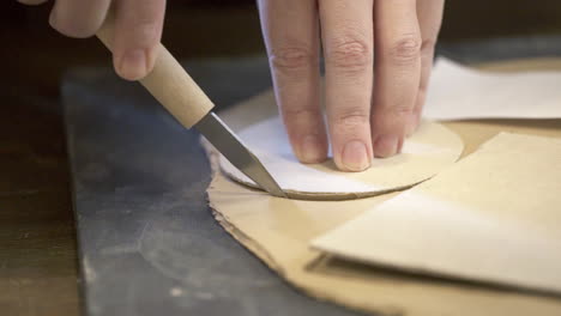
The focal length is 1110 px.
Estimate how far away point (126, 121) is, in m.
0.546
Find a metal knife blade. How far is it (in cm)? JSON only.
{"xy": [237, 152], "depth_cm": 43.1}
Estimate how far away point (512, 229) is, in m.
0.388
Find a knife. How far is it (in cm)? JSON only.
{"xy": [197, 111], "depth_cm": 41.5}
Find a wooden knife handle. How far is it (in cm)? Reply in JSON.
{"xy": [168, 83], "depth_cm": 40.8}
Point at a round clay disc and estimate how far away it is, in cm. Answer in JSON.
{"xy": [343, 183], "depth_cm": 43.9}
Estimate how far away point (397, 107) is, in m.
0.467
